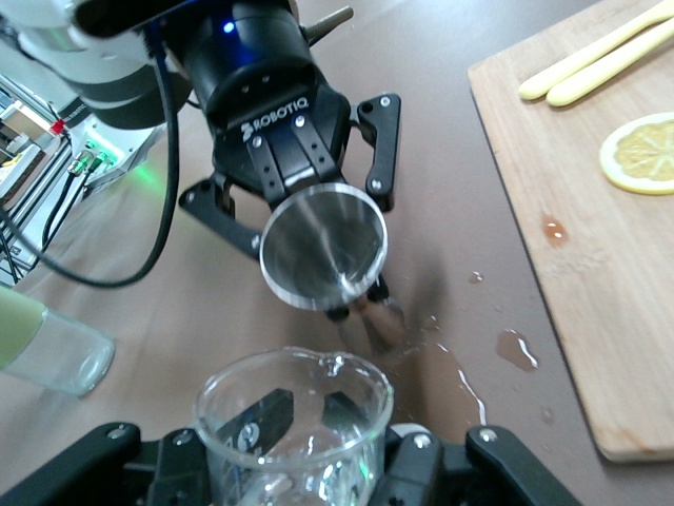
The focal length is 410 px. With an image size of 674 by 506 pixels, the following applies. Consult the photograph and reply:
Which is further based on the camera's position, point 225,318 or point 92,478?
point 225,318

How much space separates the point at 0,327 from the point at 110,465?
379 mm

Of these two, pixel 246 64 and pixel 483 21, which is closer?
pixel 246 64

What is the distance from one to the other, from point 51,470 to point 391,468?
80 millimetres

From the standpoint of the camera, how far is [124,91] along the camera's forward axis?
256 mm

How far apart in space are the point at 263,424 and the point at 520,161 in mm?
240

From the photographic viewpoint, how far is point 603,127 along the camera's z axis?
0.847 ft

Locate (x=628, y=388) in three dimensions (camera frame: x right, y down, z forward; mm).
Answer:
(125, 58, 175)

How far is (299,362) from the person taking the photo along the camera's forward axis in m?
0.164

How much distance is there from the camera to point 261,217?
0.455 m

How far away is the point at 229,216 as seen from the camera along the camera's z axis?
0.675ft

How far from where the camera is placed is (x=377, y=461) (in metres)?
0.110

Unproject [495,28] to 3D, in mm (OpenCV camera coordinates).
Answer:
(163, -237, 423)

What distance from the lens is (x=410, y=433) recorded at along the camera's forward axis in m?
0.116

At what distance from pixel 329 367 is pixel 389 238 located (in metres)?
0.182

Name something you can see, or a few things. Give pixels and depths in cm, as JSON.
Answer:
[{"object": "board", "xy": [600, 317], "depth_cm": 19.7}, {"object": "cup", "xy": [296, 423], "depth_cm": 14.1}, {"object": "jigger", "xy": [321, 246], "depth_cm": 18.0}]

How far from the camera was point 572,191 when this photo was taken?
0.803ft

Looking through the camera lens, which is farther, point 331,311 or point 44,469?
point 331,311
